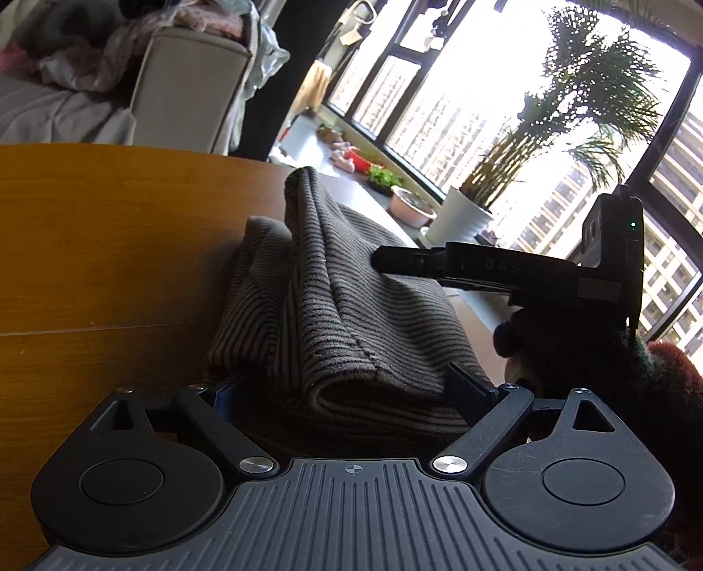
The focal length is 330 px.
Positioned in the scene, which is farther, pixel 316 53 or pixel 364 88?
pixel 364 88

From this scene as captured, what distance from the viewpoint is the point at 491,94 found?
2005mm

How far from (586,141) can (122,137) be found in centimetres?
214.6

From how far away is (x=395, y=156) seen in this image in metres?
2.70

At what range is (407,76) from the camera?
261.2 centimetres

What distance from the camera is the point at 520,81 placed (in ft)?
5.83

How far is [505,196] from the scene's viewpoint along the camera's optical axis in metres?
1.91

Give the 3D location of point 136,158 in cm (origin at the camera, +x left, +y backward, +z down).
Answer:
(23.7, -28.3, -14.5)

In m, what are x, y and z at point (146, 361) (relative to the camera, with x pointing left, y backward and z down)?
(0.114, -0.153, 0.039)

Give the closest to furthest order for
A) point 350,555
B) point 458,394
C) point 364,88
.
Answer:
point 350,555, point 458,394, point 364,88

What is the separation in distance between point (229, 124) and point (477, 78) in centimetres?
221.6

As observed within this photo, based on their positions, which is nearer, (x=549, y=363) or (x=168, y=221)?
(x=549, y=363)

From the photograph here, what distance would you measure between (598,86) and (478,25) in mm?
1386

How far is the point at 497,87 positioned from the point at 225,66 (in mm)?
2205

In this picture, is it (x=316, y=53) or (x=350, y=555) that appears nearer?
(x=350, y=555)

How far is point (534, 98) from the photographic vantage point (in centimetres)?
147.3

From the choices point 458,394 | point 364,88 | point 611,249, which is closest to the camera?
point 458,394

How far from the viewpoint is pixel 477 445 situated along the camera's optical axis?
0.07 metres

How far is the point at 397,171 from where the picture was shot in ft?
8.63

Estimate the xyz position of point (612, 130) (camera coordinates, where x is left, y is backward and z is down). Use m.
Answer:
(-1.520, -1.292, -0.932)

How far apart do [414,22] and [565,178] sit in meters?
2.31

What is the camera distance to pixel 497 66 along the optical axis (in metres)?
1.90

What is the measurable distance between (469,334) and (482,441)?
30.0 cm
